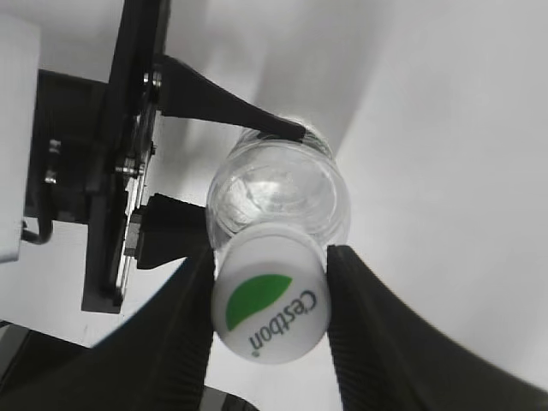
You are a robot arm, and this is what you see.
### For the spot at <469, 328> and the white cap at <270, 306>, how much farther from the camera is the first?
195 millimeters

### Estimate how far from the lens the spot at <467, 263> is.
283 millimeters

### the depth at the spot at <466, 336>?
299 millimeters

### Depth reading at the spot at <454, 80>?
249 millimeters

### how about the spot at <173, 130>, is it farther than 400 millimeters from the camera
no

